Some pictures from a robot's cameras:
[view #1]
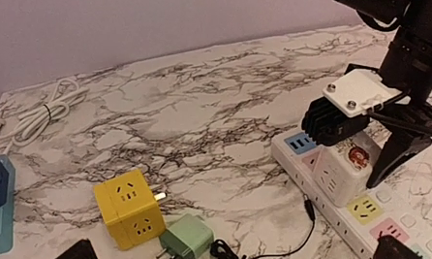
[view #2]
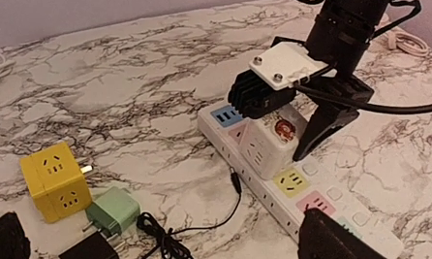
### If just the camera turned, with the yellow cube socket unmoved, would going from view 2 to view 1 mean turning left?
Yes

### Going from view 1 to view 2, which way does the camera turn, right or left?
Right

